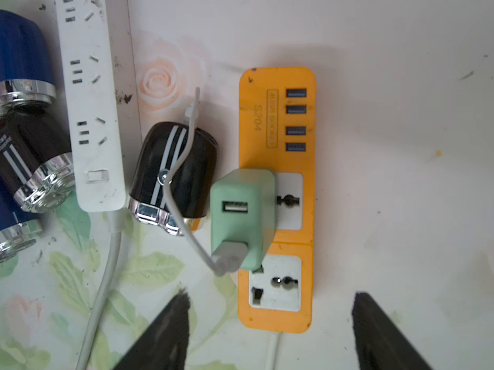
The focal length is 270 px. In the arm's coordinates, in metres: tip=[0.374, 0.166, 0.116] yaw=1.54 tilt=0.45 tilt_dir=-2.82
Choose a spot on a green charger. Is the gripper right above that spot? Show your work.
Green charger: pixel (243, 217)
Spot straight below the gripper: (292, 231)
Error right in the picture ≈ -0.019 m
Error up in the picture ≈ 0.020 m
Picture right, in the arm's axes = (cos(yaw), sin(yaw)) = (cos(1.54), sin(1.54)) = (0.031, 1.000)
Picture up, in the arm's axes = (-sin(yaw), cos(yaw)) = (-1.000, 0.031)
Move = error right * picture right + error up * picture up = -0.019 * (0.031, 1.000) + 0.020 * (-1.000, 0.031) = (-0.021, -0.018) m
Goal = tip + move = (0.374, 0.166) + (-0.021, -0.018) = (0.353, 0.148) m
Length of the move = sqrt((-0.021)^2 + (-0.018)^2) = 0.028 m
Lined up (within 0.02 m)? 0.028 >= 0.02, so no
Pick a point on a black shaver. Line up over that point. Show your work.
Black shaver: pixel (194, 177)
Spot straight below the gripper: (292, 231)
Error right in the picture ≈ -0.067 m
Error up in the picture ≈ 0.030 m
Picture right, in the arm's axes = (cos(yaw), sin(yaw)) = (cos(1.54), sin(1.54)) = (0.031, 1.000)
Picture up, in the arm's axes = (-sin(yaw), cos(yaw)) = (-1.000, 0.031)
Move = error right * picture right + error up * picture up = -0.067 * (0.031, 1.000) + 0.030 * (-1.000, 0.031) = (-0.032, -0.066) m
Goal = tip + move = (0.374, 0.166) + (-0.032, -0.066) = (0.342, 0.100) m
Length of the move = sqrt((-0.032)^2 + (-0.066)^2) = 0.073 m
Lined up before moving (within 0.02 m)? 0.073 >= 0.02, so no
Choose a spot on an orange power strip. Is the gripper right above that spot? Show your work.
Orange power strip: pixel (276, 108)
Spot straight below the gripper: (292, 231)
Error right in the picture ≈ -0.011 m
Error up in the picture ≈ 0.074 m
Picture right, in the arm's axes = (cos(yaw), sin(yaw)) = (cos(1.54), sin(1.54)) = (0.031, 1.000)
Picture up, in the arm's axes = (-sin(yaw), cos(yaw)) = (-1.000, 0.031)
Move = error right * picture right + error up * picture up = -0.011 * (0.031, 1.000) + 0.074 * (-1.000, 0.031) = (-0.074, -0.009) m
Goal = tip + move = (0.374, 0.166) + (-0.074, -0.009) = (0.300, 0.157) m
Length of the move = sqrt((-0.074)^2 + (-0.009)^2) = 0.075 m
Lined up (within 0.02 m)? 0.075 >= 0.02, so no
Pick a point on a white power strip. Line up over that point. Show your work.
White power strip: pixel (89, 68)
Spot straight below the gripper: (292, 231)
Error right in the picture ≈ -0.149 m
Error up in the picture ≈ 0.101 m
Picture right, in the arm's axes = (cos(yaw), sin(yaw)) = (cos(1.54), sin(1.54)) = (0.031, 1.000)
Picture up, in the arm's axes = (-sin(yaw), cos(yaw)) = (-1.000, 0.031)
Move = error right * picture right + error up * picture up = -0.149 * (0.031, 1.000) + 0.101 * (-1.000, 0.031) = (-0.106, -0.146) m
Goal = tip + move = (0.374, 0.166) + (-0.106, -0.146) = (0.268, 0.020) m
Length of the move = sqrt((-0.106)^2 + (-0.146)^2) = 0.180 m
Lined up before moving (within 0.02 m)? 0.180 >= 0.02, so no
